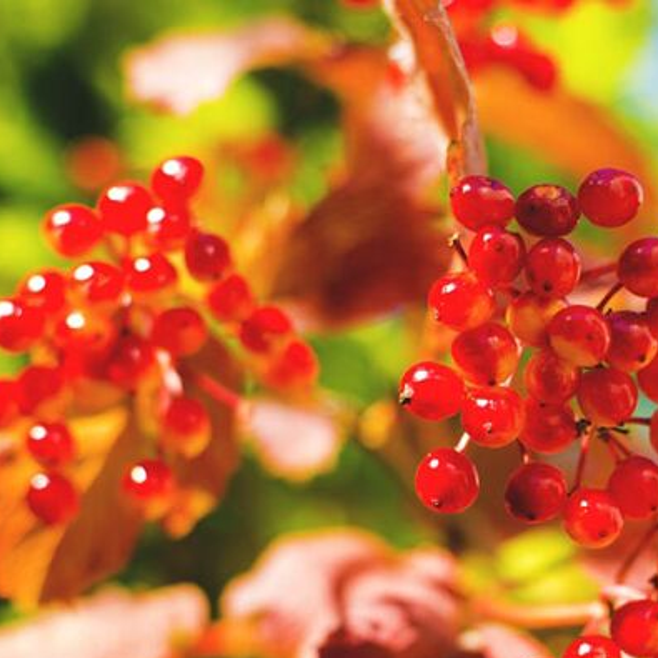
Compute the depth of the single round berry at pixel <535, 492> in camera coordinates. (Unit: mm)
Roughly 254 millimetres from the viewpoint.

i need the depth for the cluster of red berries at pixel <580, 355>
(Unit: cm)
Estimated at 24.9 centimetres.

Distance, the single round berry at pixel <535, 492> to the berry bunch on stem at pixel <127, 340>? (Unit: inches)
Best guess: 3.0 inches.

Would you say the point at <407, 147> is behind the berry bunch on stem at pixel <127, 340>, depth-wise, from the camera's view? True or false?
true

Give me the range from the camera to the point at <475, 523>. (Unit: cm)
37.1 centimetres or so.

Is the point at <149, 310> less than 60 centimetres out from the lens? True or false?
true

